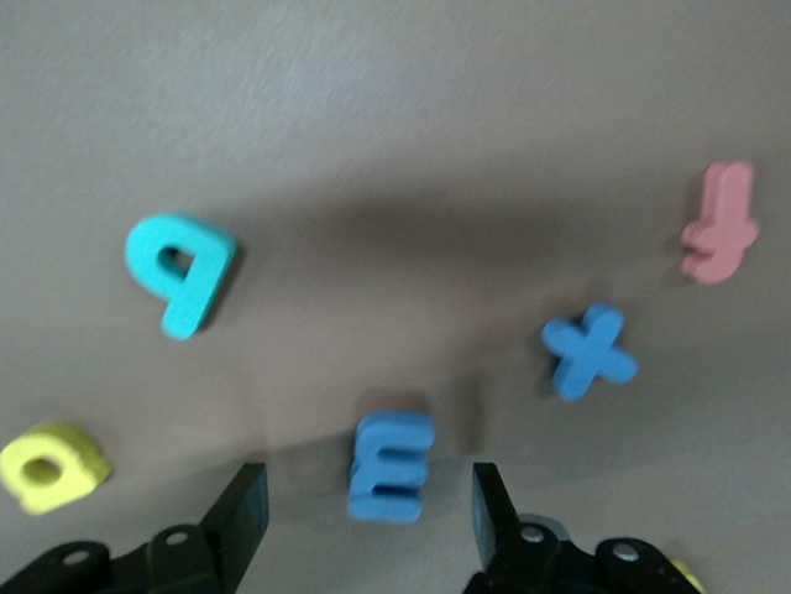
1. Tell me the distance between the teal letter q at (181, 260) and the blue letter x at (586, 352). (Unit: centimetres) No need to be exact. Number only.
12
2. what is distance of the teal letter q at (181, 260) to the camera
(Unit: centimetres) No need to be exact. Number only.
13
